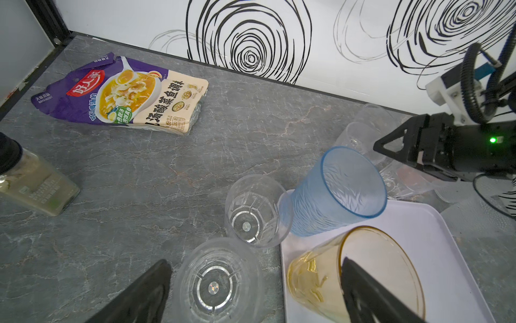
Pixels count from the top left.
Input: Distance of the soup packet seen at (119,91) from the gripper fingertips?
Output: The gap is 0.376 m.
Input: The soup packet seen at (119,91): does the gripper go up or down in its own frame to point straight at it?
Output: Go up.
